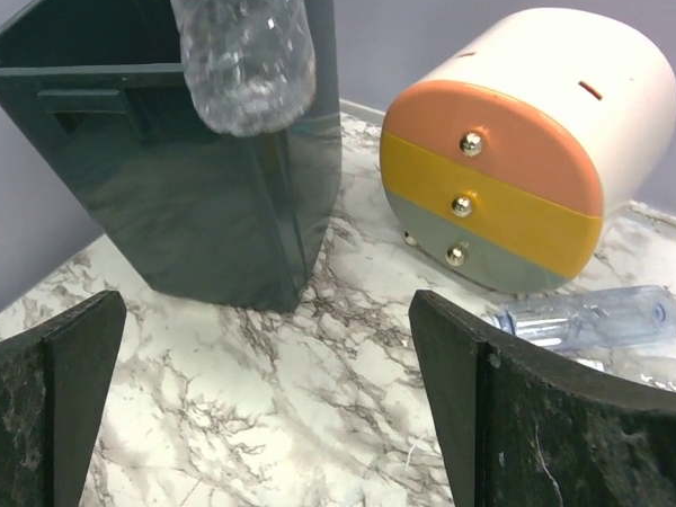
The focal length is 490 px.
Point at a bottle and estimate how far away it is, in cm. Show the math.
Location: (625, 316)
Edges: (580, 294), (586, 349)
Span in pixels = sqrt((586 - 580)^2 + (349 - 294)^2) = 55 px
Real span: about 5.7 cm
Distance from the camera = focal length * real span / span in pixels = 490 * 5.7 / 55 = 50.8 cm
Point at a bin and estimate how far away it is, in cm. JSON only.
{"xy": [207, 202], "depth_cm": 44.7}
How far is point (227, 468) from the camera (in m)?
0.485
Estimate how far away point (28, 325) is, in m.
0.654
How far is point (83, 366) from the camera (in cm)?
11.8
